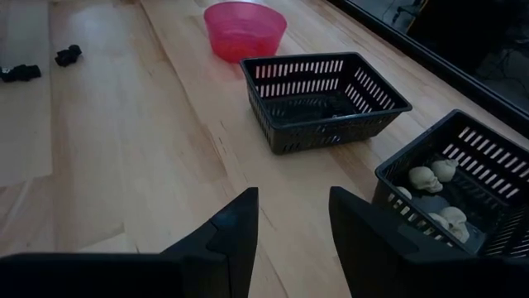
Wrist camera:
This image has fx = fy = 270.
Looking through the camera, the black basket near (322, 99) is about 34.5 cm away.
For the fingers to point right at the pink bowl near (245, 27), the wrist-cam view says move up.
Relative to the jaws, the side-to-side position of the black basket is 6.0 cm to the right.
Relative to the gripper, the pink bowl is on the left.
The remaining forward travel before the fingers are even with the pink bowl is 37.4 cm.
